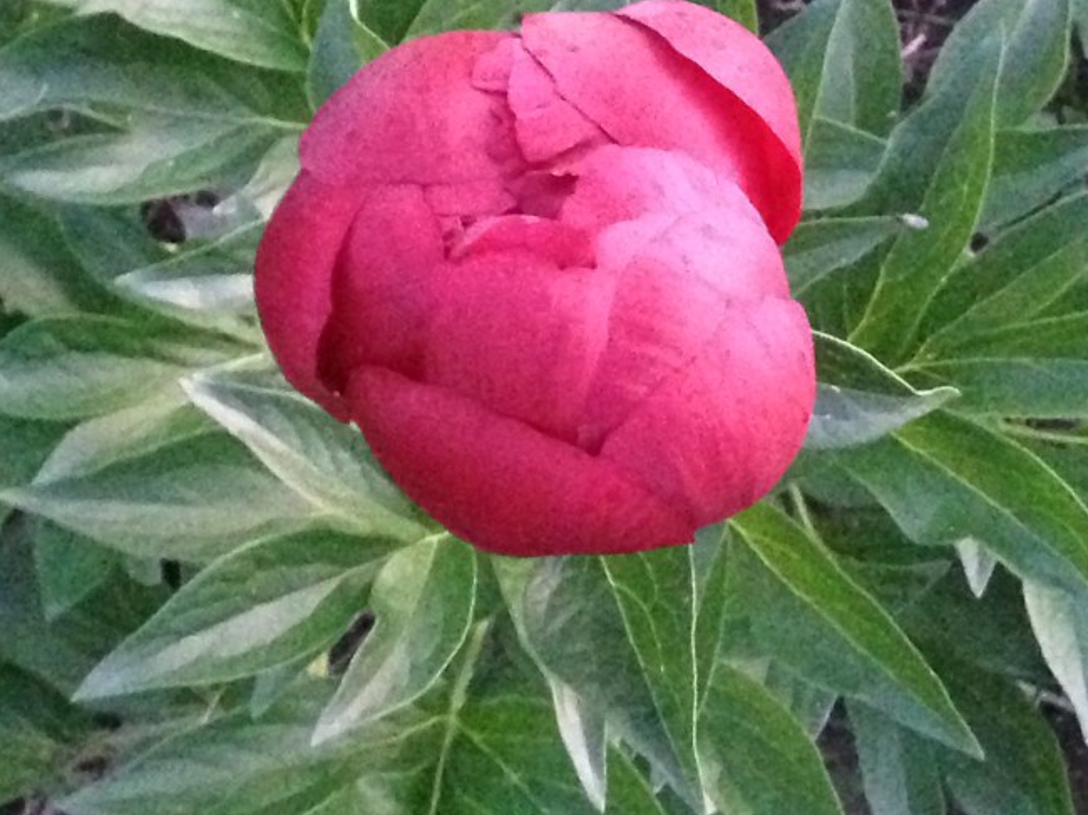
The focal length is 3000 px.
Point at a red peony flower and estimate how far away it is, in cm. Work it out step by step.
Pixel: (554, 275)
Opposite edges: (431, 39), (688, 538)
Size in the image = √((688 - 431)² + (538 - 39)²) = 561 px
Actual size ≈ 8.3 cm
Depth = focal length × actual size / size in the image = 3000 × 8.3 / 561 = 44.4 cm
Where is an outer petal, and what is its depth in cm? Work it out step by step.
Pixel: (504, 477)
Opposite edges: (347, 395), (687, 543)
Size in the image = √((687 - 347)² + (543 - 395)²) = 371 px
Actual size ≈ 5.4 cm
Depth = focal length × actual size / size in the image = 3000 × 5.4 / 371 = 43.7 cm
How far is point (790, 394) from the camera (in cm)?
43.9
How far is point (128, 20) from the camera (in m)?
0.559
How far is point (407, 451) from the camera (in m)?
0.443
